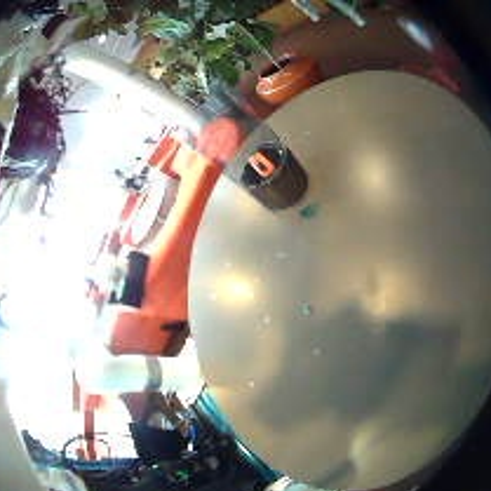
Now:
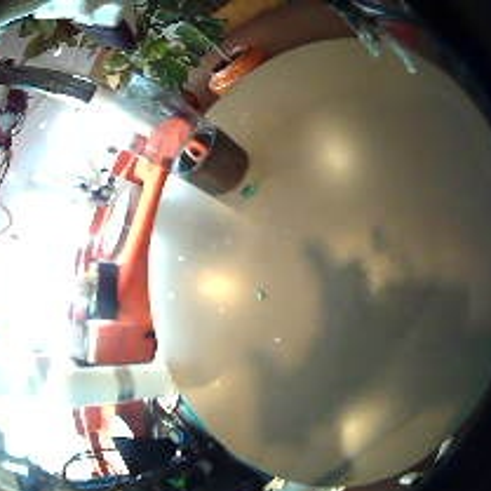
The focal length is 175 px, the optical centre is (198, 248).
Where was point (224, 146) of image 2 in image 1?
[288, 165]
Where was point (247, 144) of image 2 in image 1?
[307, 164]
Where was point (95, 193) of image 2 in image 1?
[128, 181]
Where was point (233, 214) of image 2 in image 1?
[288, 231]
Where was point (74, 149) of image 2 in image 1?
[112, 135]
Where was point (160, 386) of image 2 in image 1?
[188, 382]
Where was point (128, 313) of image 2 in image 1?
[152, 304]
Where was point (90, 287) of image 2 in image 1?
[118, 273]
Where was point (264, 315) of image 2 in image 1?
[306, 330]
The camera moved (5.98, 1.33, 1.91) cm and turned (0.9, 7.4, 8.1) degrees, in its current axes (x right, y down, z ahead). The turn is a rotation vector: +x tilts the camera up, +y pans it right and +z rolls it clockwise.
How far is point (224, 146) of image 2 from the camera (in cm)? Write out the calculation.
In image 1: (288, 165)
Lens distortion: too large to triangulate
Estimated depth ~ 26.8 cm
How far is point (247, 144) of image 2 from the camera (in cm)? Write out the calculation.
In image 1: (307, 164)
Lens distortion: too large to triangulate
Estimated depth ~ 32.0 cm
